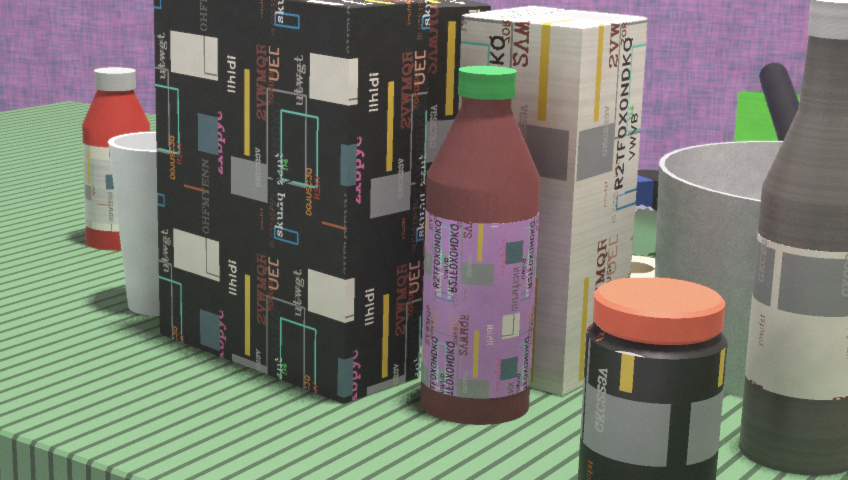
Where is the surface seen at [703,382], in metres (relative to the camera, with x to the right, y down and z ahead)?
(0.124, 0.063, 0.650)

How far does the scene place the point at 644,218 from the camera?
1.112m

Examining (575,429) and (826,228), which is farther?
(575,429)

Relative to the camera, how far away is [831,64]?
0.692m

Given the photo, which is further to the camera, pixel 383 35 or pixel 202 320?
pixel 202 320

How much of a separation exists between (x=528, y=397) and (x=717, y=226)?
0.472ft

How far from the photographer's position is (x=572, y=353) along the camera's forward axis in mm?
824

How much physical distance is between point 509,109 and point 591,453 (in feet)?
0.627

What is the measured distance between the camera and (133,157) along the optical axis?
2.989 feet

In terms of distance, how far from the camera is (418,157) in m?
0.809

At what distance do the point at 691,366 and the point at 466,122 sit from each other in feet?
0.615

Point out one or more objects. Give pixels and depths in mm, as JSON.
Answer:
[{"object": "box", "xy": [294, 186], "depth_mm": 800}, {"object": "jar", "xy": [653, 382], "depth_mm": 645}]

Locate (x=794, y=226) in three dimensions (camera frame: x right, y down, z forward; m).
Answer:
(0.177, -0.006, 0.702)

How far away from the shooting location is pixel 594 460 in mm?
670

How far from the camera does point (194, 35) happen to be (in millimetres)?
836

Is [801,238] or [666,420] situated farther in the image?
[801,238]

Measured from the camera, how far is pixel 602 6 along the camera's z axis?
337.4 cm

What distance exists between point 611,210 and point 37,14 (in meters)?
2.958
